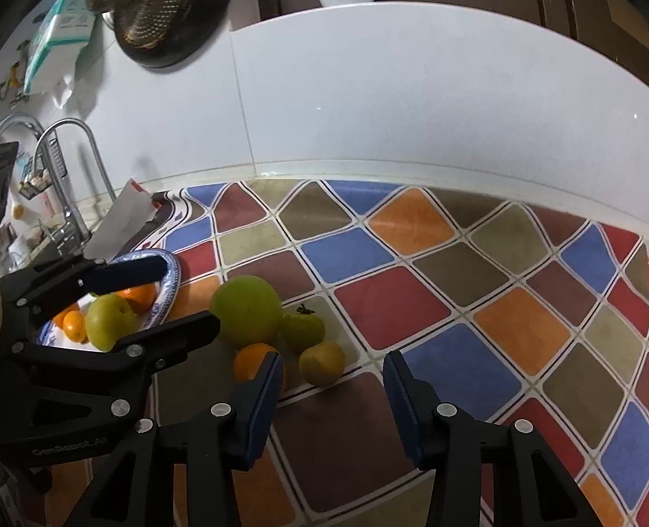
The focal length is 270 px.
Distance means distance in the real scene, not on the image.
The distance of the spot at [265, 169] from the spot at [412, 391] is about 321 millimetres.
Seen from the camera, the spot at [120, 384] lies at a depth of 71 millimetres.
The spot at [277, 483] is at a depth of 106 millimetres.
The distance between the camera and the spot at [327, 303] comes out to 206 millimetres.
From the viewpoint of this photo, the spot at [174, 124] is 325 millimetres away.
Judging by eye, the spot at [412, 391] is 82 millimetres from the camera.
